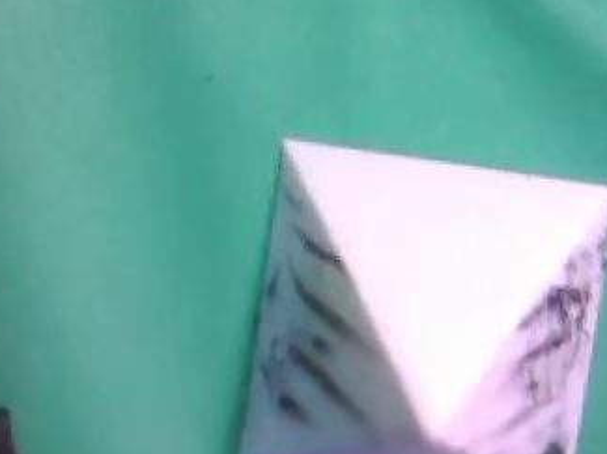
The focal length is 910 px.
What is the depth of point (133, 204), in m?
0.179
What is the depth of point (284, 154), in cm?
17.4
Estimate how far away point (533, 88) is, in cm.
17.4
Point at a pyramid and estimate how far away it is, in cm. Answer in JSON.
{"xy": [432, 290], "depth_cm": 15.3}
